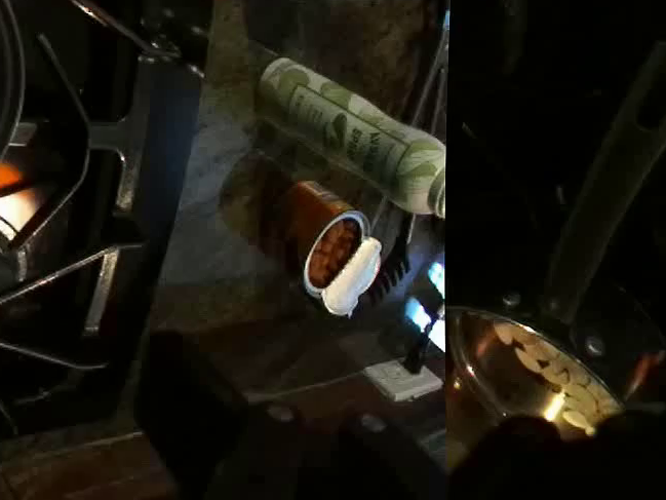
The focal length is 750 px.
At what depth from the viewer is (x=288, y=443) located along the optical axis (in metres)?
0.11

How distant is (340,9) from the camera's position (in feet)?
1.27

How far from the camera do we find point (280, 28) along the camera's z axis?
39.4 centimetres

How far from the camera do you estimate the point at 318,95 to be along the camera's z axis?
402 mm

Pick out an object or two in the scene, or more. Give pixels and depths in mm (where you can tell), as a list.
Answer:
- open can [315,216]: 443 mm
- white bottle [354,135]

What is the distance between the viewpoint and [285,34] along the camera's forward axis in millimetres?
397

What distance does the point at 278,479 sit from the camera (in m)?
0.10
